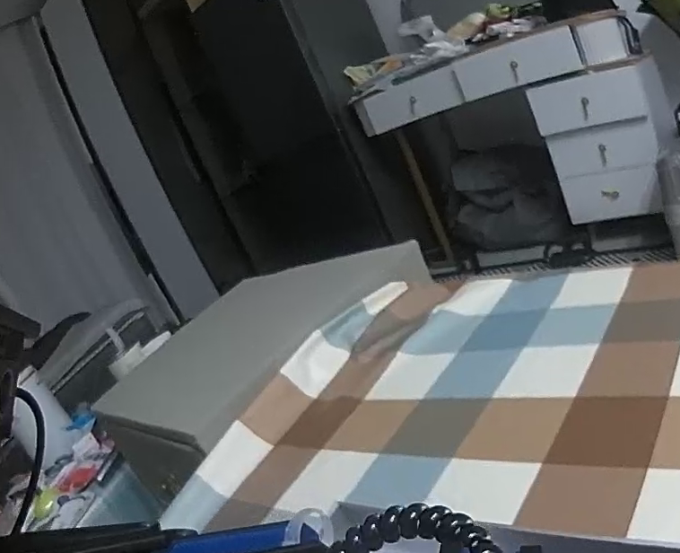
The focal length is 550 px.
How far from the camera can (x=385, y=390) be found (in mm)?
459

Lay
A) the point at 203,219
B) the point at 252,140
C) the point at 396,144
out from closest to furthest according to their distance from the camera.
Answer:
the point at 396,144, the point at 252,140, the point at 203,219

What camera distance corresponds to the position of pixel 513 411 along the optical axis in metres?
0.343

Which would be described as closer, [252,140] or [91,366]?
[91,366]

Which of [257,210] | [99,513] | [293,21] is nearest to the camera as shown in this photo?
[99,513]

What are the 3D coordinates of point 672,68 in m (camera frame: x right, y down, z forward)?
(1.028, -0.774, 1.539)

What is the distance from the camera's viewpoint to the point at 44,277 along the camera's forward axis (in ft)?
9.992

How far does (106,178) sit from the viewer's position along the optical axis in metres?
3.071

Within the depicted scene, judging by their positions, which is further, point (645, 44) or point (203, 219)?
point (203, 219)

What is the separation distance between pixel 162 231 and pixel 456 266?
69.07 inches

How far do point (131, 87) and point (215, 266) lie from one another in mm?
1095

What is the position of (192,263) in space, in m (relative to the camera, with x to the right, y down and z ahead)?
(-0.827, -0.103, 3.032)

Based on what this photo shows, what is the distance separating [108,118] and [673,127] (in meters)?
2.722

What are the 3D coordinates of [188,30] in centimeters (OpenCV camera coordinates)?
(-74.7, -114.4, 232.0)

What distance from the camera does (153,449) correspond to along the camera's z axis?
1.916ft

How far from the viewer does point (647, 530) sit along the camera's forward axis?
0.670 feet

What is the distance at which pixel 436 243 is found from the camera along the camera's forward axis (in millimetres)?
2158

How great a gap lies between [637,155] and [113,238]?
292.7 cm

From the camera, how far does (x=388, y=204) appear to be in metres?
2.089

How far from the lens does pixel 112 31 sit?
2570 mm

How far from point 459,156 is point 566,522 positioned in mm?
1972

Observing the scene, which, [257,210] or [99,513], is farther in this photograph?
[257,210]

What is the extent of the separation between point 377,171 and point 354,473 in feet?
5.853
